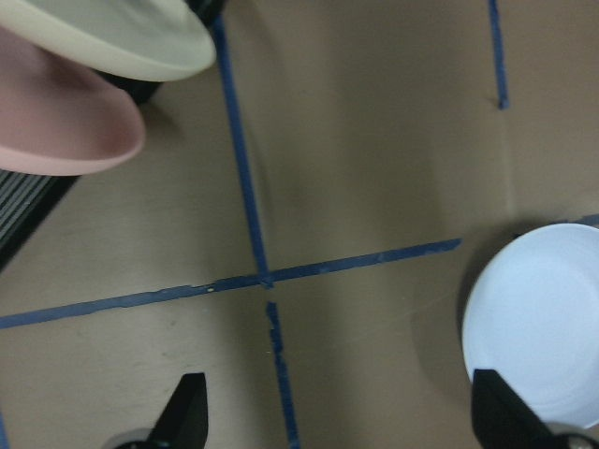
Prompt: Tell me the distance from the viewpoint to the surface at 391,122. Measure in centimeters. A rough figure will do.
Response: About 38 centimeters

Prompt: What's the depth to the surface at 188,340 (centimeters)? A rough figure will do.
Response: About 38 centimeters

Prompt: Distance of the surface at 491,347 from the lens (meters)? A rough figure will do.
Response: About 0.42 meters

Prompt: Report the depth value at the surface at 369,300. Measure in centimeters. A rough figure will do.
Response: About 40 centimeters

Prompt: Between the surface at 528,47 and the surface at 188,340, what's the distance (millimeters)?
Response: About 400 millimeters

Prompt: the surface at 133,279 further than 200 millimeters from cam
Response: Yes

